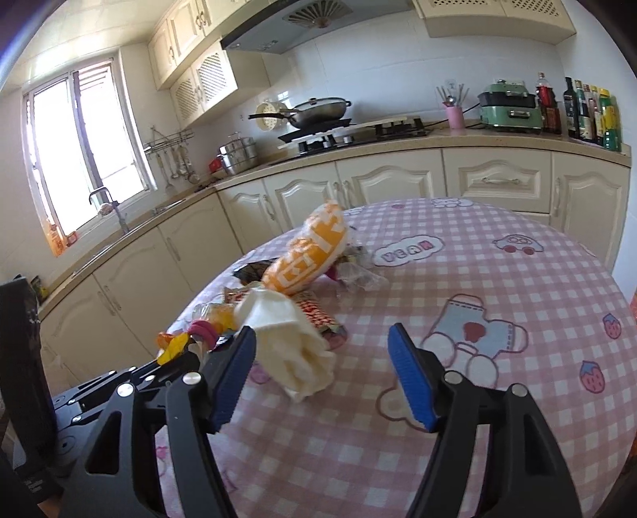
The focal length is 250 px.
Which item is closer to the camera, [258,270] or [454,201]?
[258,270]

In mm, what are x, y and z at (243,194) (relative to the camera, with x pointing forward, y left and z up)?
(1239, 421, 392)

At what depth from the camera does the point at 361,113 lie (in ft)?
3.969

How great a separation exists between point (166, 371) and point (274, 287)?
0.145 metres

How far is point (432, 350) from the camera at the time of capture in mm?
168

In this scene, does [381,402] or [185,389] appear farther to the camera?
[381,402]

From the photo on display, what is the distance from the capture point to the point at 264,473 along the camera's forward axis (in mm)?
115

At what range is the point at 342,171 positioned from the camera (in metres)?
0.900

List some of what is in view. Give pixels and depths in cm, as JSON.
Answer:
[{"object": "white paper bag", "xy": [291, 343], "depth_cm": 16.0}]

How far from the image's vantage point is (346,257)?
0.838ft

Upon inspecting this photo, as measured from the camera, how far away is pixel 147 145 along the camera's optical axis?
1.325 m

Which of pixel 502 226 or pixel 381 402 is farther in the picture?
pixel 502 226

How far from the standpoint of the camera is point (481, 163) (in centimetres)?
62.0

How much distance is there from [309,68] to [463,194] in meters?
1.219

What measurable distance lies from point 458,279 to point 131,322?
1316 mm

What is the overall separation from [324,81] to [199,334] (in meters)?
1.552

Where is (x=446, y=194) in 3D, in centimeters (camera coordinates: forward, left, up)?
(74.6, -43.4, 25.2)

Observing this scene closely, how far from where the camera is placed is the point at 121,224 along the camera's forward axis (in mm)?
1153
